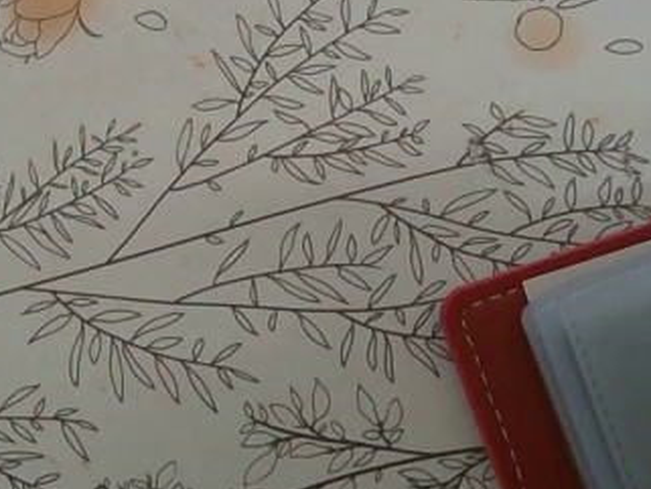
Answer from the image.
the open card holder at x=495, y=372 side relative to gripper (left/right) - Right.
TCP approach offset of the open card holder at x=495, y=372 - 0.029 m.
